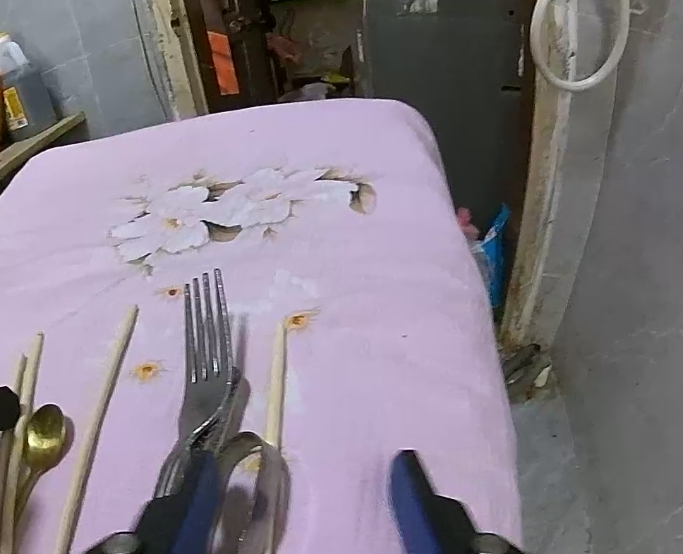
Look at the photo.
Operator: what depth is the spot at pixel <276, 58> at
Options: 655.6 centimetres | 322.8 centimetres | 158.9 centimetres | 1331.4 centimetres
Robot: 158.9 centimetres
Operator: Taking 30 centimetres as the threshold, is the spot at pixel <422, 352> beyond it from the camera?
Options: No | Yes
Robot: No
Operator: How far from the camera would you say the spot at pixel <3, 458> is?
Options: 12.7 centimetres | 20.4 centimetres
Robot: 12.7 centimetres
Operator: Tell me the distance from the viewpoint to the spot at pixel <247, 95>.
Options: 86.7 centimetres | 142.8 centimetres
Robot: 142.8 centimetres
